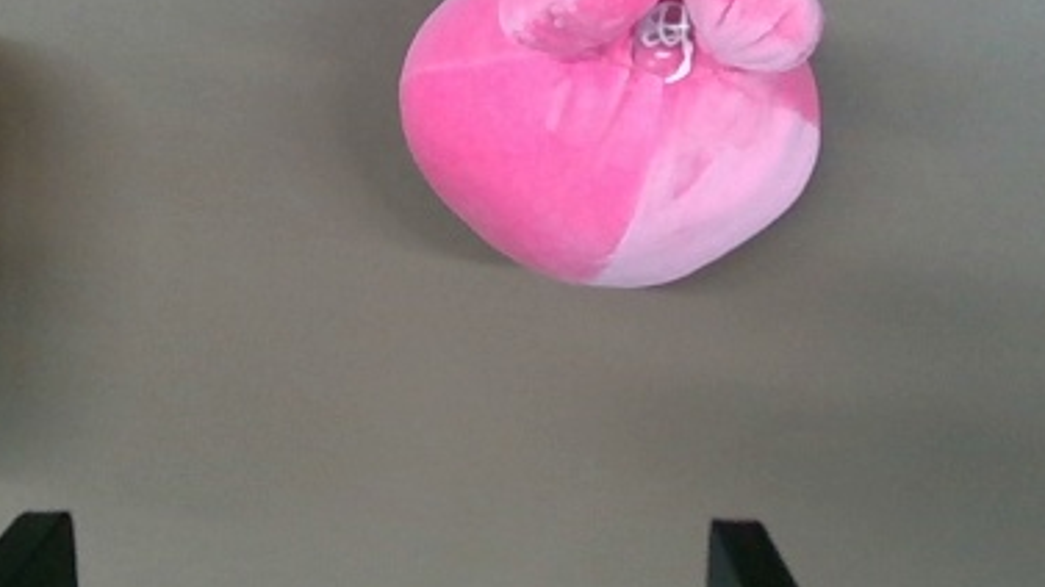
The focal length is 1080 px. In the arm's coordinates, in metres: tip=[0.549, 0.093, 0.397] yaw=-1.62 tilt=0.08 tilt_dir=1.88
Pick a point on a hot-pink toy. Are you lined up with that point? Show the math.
Hot-pink toy: pixel (608, 98)
Spot straight below the gripper: (494, 201)
Offset right in the image ≈ 0.045 m
Offset up in the image ≈ 0.046 m
Image right, in the arm's axes = (cos(yaw), sin(yaw)) = (cos(-1.62), sin(-1.62)) = (-0.049, -0.999)
Image up, in the arm's axes = (-sin(yaw), cos(yaw)) = (0.999, -0.049)
Move = offset right × image right + offset up × image up = 0.045 × (-0.049, -0.999) + 0.046 × (0.999, -0.049) = (0.044, -0.047) m
Goal = tip + move = (0.549, 0.093) + (0.044, -0.047) = (0.593, 0.046) m
Distance to move = √(0.044² + (-0.047)²) = 0.064 m
Lined up (within 0.02 m)? 0.064 ≥ 0.02, so no
